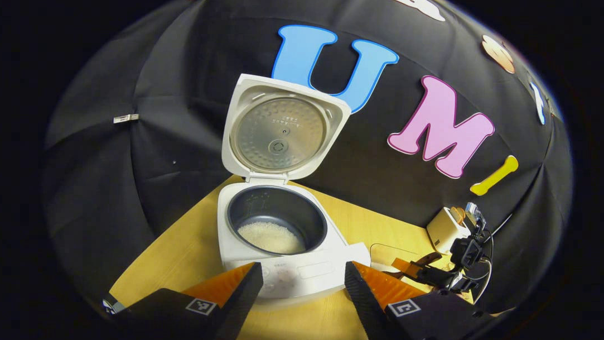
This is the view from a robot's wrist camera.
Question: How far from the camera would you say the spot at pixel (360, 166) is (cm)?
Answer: Approximately 60.6 cm.

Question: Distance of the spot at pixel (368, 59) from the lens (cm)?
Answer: About 37.4 cm from the camera.

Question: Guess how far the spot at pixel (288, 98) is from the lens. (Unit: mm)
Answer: Looks like 305 mm.

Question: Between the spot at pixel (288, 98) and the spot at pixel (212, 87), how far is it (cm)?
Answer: It's about 38.9 cm.

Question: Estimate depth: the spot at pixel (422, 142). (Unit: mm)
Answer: Roughly 478 mm.

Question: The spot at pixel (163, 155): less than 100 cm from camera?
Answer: Yes.

